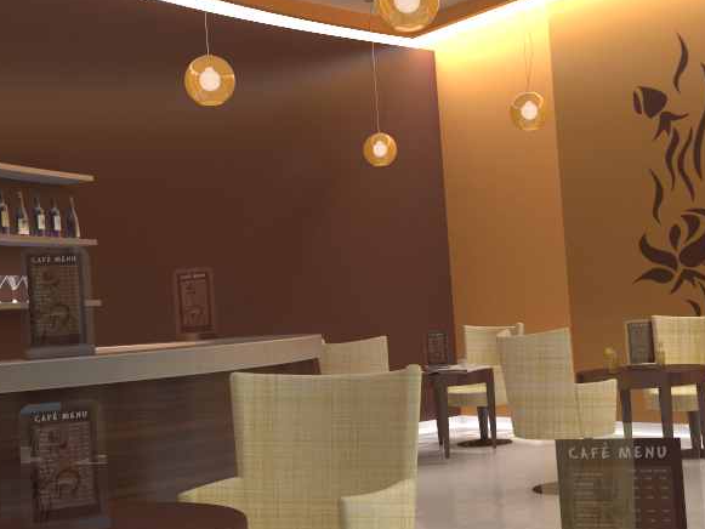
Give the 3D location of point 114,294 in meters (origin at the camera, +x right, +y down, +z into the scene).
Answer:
(-1.75, 0.22, 8.01)

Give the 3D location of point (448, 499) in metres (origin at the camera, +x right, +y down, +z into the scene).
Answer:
(0.60, 1.46, 6.63)

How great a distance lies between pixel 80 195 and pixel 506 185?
4.16 m

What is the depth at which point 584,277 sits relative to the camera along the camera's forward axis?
9467 mm

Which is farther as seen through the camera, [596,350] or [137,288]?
[596,350]

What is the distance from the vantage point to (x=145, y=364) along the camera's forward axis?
395cm

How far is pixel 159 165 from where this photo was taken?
852cm

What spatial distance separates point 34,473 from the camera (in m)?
2.71

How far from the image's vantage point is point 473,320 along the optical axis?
416 inches

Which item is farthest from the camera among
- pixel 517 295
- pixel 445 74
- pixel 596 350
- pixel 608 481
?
pixel 445 74

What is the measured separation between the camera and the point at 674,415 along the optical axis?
345 inches

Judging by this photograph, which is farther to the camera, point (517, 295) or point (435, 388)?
point (517, 295)

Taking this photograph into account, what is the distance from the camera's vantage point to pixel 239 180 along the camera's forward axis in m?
9.18

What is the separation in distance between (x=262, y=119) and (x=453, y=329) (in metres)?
2.95

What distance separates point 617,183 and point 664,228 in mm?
620

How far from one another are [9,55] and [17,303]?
1734mm

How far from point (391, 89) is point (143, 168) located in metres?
3.08

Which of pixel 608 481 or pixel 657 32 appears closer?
pixel 608 481

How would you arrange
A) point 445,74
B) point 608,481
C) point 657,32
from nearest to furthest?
point 608,481
point 657,32
point 445,74

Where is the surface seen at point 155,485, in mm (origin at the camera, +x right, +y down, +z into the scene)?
(-725, 819, 3990)

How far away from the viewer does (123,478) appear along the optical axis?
392 centimetres

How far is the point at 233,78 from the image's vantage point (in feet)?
21.1

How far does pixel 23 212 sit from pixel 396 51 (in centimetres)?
470
